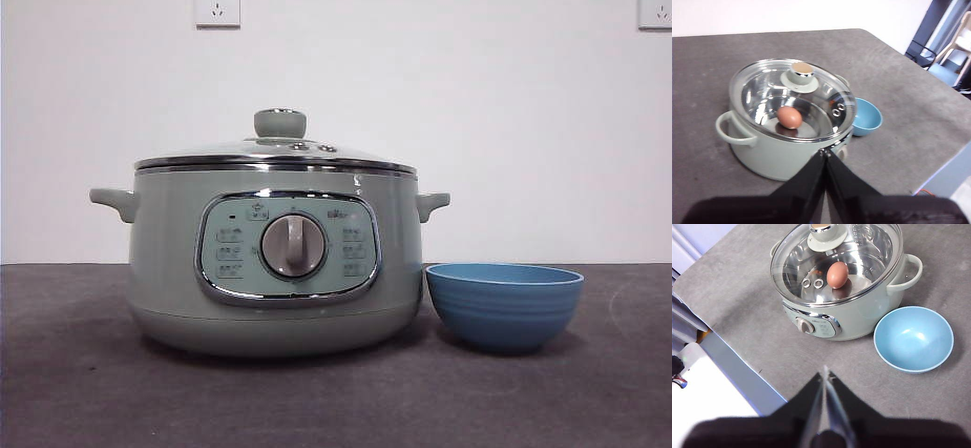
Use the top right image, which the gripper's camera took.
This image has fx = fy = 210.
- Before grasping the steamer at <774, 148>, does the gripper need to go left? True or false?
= True
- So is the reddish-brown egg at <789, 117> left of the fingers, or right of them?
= left
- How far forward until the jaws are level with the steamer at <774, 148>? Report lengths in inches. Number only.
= 6.9
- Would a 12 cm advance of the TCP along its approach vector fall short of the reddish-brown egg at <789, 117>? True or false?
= True
